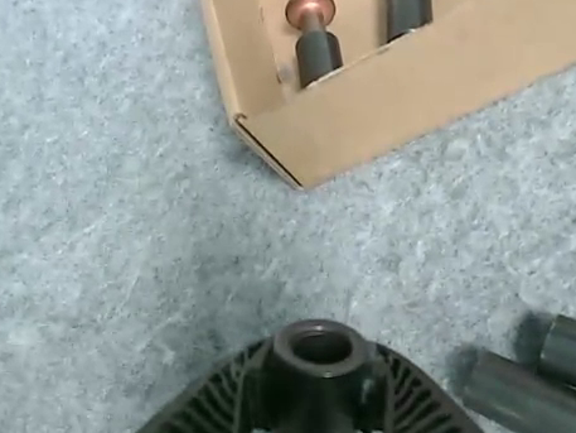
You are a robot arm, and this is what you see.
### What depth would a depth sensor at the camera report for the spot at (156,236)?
Looks like 24.7 centimeters.

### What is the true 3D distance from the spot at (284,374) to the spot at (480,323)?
Best guess: 8.7 centimeters.

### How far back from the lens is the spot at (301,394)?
About 10.8 centimeters from the camera.

